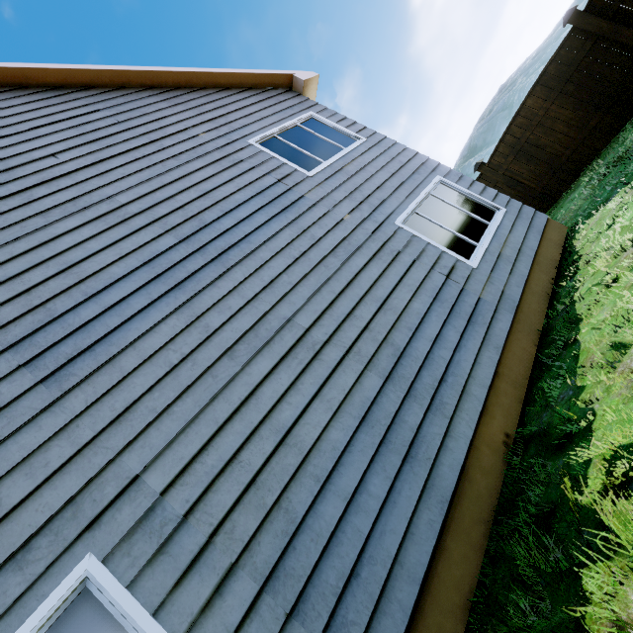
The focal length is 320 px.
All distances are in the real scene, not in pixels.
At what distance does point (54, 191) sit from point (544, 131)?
9.75m

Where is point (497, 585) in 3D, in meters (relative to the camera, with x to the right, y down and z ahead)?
(1.36, 2.03, 2.39)

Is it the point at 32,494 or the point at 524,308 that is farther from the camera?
the point at 524,308

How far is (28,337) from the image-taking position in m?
2.99

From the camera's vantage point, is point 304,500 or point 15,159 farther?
point 15,159

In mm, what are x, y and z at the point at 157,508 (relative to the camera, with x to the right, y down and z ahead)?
(-1211, 1467, 2414)

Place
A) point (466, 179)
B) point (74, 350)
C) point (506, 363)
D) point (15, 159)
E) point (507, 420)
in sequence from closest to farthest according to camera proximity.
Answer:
point (74, 350)
point (507, 420)
point (506, 363)
point (15, 159)
point (466, 179)

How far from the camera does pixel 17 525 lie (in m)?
2.22

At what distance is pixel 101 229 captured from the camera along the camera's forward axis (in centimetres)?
387

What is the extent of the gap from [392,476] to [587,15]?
900cm

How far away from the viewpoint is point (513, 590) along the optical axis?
7.02 ft

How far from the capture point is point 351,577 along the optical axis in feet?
7.80

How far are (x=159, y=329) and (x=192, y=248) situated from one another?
120 centimetres

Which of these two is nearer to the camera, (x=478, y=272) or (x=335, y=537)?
(x=335, y=537)

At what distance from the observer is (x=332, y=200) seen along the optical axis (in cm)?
503

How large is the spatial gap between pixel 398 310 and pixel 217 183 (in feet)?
10.7

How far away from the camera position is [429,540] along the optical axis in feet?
8.50

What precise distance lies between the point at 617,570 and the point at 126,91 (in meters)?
8.56

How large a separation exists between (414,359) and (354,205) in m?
2.74

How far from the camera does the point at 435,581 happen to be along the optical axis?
246 cm

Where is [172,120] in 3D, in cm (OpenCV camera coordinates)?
(-253, -345, 555)

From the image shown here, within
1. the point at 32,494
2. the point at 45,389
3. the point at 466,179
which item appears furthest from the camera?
the point at 466,179

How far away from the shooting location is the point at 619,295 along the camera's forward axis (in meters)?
3.21
